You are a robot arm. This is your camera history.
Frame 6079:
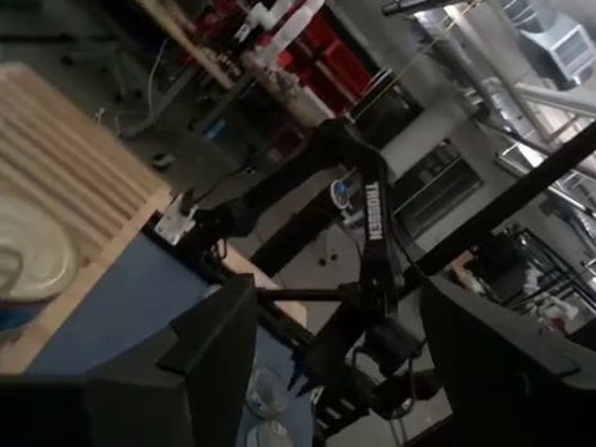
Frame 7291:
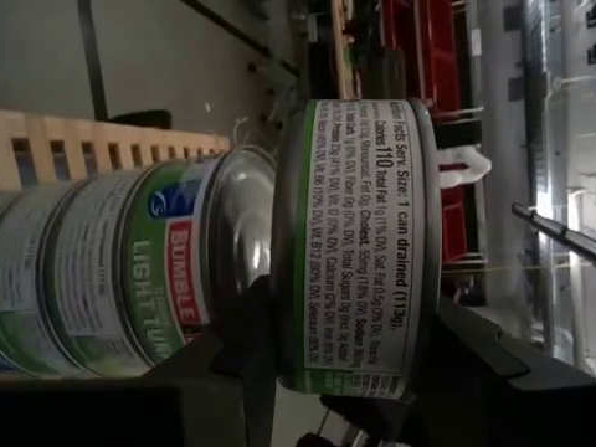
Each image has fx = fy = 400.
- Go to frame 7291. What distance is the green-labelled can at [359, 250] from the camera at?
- 0.08 metres
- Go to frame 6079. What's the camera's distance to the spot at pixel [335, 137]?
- 0.67 metres
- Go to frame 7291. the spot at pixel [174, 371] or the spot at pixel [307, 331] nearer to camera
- the spot at pixel [174, 371]
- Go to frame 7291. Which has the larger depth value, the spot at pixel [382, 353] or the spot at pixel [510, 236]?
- the spot at pixel [510, 236]
